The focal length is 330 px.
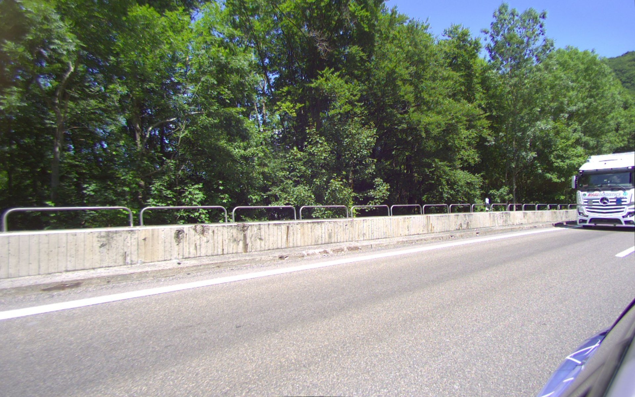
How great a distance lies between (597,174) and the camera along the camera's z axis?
18078 mm

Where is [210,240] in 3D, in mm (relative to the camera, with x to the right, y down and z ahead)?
(-2320, 1001, 7434)

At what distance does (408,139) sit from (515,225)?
30.7 feet

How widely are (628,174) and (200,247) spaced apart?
72.0ft

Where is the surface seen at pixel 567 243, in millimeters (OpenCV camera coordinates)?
(8447, 1566, 10900)

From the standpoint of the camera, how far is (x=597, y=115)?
114 ft

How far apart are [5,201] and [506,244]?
16.2 m

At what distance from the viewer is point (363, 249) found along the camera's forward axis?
365 inches

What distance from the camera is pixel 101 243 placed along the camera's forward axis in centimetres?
612

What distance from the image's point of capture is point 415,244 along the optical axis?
10466 millimetres

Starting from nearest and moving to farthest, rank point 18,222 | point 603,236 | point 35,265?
point 35,265 < point 18,222 < point 603,236

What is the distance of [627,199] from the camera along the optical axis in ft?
52.5

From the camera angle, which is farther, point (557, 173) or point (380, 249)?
point (557, 173)

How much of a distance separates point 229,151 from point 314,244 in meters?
8.01

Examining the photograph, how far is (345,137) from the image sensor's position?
60.3ft

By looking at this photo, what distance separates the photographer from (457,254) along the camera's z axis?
8751mm

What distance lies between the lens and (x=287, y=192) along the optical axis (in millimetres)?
16119

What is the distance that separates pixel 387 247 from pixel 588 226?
14855mm

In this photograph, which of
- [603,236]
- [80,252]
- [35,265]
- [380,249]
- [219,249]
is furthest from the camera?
[603,236]

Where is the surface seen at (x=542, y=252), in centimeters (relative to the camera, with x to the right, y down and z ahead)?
(635, 154, 909)

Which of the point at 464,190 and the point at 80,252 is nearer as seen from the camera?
the point at 80,252

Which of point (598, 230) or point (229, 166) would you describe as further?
point (598, 230)

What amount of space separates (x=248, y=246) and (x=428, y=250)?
5.02 metres
